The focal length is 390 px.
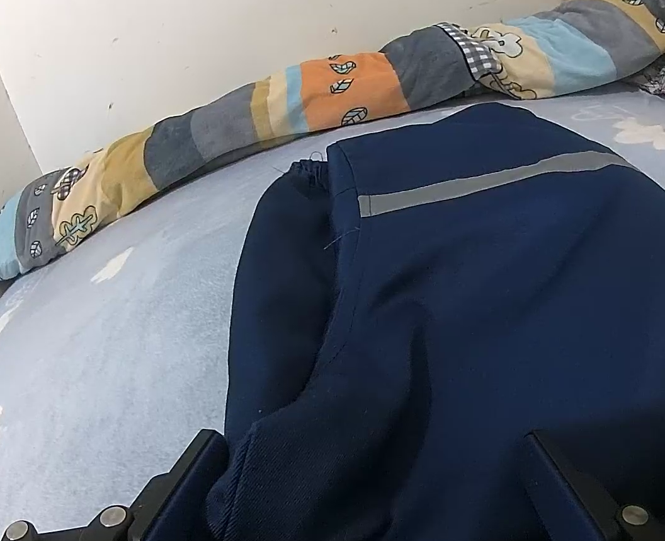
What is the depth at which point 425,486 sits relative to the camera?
10.5 cm

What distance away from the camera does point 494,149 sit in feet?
0.81

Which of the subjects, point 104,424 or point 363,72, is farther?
point 363,72

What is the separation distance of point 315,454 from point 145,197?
737mm

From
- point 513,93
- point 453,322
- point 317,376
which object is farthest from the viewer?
point 513,93

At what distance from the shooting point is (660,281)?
0.13 meters

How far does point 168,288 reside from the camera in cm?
35.7

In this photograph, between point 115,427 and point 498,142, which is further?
point 498,142

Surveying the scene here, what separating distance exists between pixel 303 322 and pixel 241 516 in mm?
89

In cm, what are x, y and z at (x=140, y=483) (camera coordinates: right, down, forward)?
(-11.1, 11.1, 17.2)

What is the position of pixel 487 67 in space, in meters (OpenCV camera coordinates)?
(0.240, -0.345, 0.542)

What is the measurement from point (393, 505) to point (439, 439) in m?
0.03

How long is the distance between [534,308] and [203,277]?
0.29 metres

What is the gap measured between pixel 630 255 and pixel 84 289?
1.963ft

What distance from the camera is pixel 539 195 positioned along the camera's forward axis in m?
0.19

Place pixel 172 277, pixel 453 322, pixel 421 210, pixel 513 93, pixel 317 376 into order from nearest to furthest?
pixel 317 376 < pixel 453 322 < pixel 421 210 < pixel 172 277 < pixel 513 93

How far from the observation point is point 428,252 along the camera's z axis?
0.589ft

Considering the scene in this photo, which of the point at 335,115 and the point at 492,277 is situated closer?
the point at 492,277

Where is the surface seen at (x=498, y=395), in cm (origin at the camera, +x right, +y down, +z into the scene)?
(5.8, 4.3, 12.3)

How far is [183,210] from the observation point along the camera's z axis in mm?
585

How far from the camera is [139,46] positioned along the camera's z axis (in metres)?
0.96

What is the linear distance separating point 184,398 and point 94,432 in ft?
0.28

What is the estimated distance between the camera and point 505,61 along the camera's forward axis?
1.854ft
